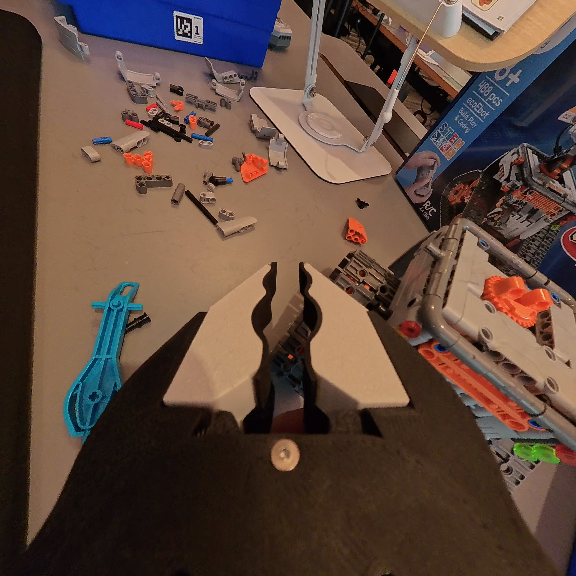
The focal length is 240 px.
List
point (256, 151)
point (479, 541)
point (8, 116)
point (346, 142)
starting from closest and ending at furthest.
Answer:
point (479, 541)
point (8, 116)
point (256, 151)
point (346, 142)

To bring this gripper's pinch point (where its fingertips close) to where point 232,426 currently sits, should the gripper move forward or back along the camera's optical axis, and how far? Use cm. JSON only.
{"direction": "back", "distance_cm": 9.5}

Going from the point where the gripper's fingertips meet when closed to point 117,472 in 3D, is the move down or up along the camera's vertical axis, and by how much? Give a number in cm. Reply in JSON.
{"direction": "down", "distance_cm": 5.3}

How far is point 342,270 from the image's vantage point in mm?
155

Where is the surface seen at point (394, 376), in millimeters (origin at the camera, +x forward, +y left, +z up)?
(70, -31, -26)

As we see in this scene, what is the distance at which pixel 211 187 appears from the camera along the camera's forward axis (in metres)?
0.248

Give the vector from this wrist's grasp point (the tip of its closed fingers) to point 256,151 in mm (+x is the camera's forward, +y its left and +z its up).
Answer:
(160, 41, 162)

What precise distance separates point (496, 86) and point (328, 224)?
0.771ft

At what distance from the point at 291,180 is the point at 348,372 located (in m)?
0.284

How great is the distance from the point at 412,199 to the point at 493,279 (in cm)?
27.8

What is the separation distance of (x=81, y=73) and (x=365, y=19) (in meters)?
2.573

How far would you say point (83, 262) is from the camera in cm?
17.7

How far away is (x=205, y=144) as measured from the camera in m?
0.279

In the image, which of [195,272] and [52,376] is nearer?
[52,376]

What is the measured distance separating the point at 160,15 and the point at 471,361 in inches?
20.62

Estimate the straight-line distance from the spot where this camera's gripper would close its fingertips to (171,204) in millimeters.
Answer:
148

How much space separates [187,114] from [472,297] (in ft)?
1.193

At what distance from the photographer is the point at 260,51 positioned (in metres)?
0.412

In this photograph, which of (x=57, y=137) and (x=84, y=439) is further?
(x=57, y=137)

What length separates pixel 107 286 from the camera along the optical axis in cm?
17.4

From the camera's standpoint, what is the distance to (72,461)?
126 mm

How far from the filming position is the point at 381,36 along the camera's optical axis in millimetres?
1854

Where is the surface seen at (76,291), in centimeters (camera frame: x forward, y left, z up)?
(16.6, 14.5, -0.2)

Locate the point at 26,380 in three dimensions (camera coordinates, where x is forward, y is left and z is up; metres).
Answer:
(0.132, 0.143, -0.051)

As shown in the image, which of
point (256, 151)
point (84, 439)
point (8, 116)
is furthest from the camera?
point (256, 151)

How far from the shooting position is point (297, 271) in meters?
0.236
